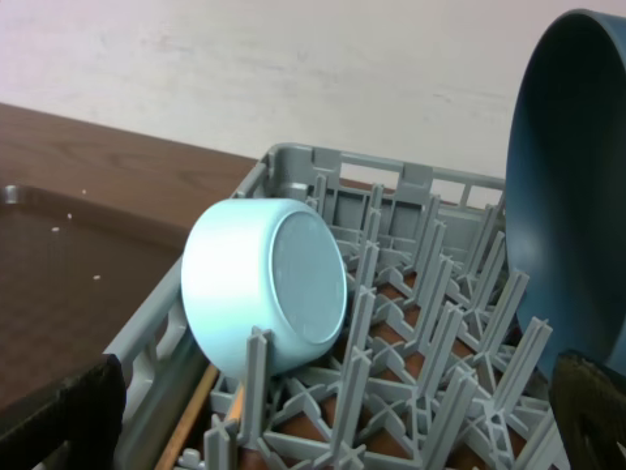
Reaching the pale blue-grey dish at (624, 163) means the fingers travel 6.8 inches right, 0.2 inches up and 6.9 inches forward.
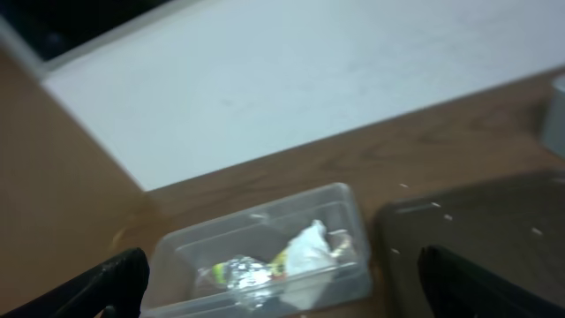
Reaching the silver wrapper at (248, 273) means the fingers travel 2.2 inches left, 10.9 inches down and 9.7 inches forward.
